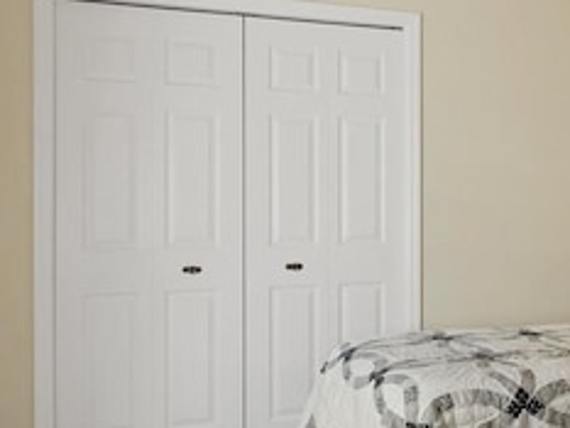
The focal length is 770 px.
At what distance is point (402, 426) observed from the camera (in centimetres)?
225

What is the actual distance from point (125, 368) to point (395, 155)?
1.55 m

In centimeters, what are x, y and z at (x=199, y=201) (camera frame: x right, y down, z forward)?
(-35, -5, 364)

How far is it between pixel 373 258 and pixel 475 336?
2.98 ft

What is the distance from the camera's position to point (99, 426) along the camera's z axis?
3.58 metres

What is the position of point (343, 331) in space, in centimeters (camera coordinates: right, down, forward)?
(30, 57, 378)

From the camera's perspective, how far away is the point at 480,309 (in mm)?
3788

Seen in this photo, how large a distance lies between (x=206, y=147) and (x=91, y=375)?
3.58 ft

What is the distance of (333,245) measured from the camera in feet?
12.3

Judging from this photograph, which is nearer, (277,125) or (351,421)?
(351,421)

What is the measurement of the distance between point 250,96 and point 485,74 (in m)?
1.16

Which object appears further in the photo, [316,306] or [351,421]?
[316,306]

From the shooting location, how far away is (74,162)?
3554 millimetres

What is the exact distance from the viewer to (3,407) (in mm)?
3472

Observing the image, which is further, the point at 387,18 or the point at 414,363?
the point at 387,18

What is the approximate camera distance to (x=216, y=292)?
144 inches

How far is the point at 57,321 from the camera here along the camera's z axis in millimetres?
3542

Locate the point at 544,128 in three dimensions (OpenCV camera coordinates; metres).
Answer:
(1.34, -0.45, 3.83)

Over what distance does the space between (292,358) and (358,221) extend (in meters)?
0.72

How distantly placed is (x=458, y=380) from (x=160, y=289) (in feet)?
5.55

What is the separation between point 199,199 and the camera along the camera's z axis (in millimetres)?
3644
